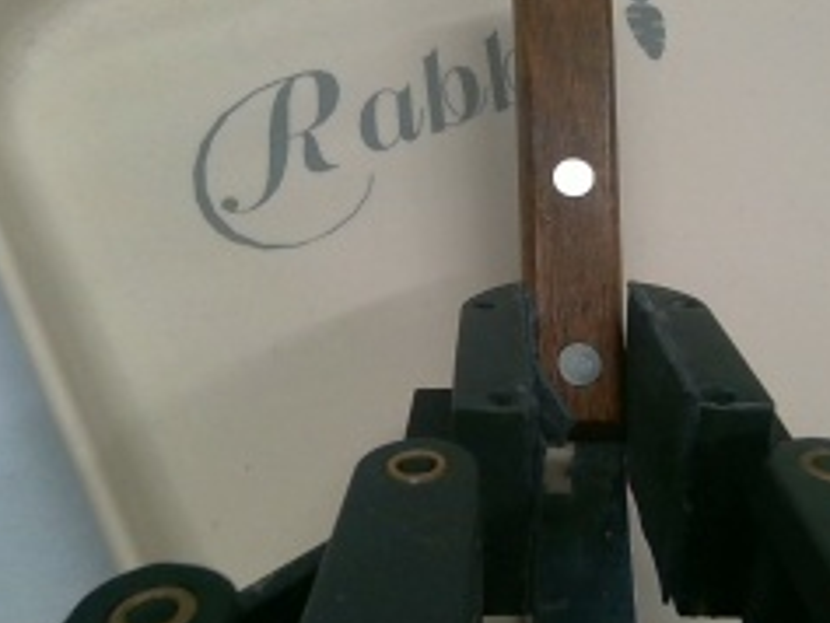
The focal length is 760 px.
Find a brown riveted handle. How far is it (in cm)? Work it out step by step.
Position in the image: (555, 232)
Opposite edges: (519, 179), (614, 176)
Apparent size = sqrt((614 - 519)^2 + (179 - 176)^2) = 95 px
Actual size: about 1.3 cm
Distance from the camera = focal length * actual size / apparent size = 760 * 1.3 / 95 = 10.4 cm
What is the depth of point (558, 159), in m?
0.10
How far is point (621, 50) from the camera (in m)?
0.15
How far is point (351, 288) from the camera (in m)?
0.12
